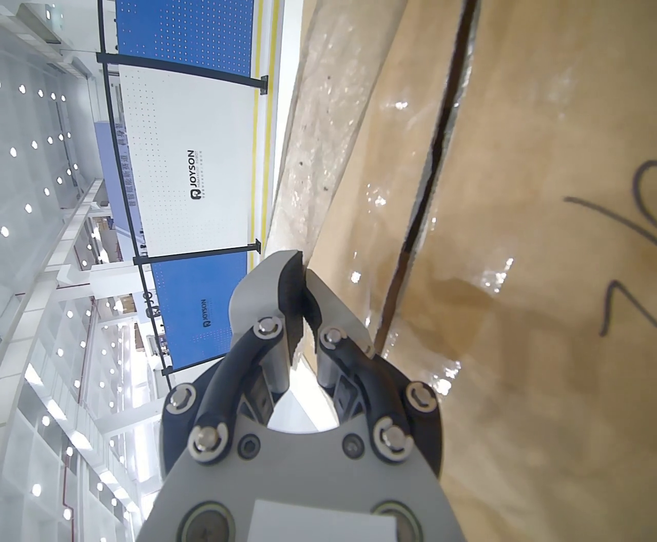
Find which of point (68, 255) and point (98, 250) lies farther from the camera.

point (98, 250)

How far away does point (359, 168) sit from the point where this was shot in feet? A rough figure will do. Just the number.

1

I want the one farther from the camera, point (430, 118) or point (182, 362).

point (182, 362)

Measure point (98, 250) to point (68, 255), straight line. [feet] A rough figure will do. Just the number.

5

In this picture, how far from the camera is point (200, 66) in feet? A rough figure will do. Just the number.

6

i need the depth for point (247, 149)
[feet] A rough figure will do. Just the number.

7

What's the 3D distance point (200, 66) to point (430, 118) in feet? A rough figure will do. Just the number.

7

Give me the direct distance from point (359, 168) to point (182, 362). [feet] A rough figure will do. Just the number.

11

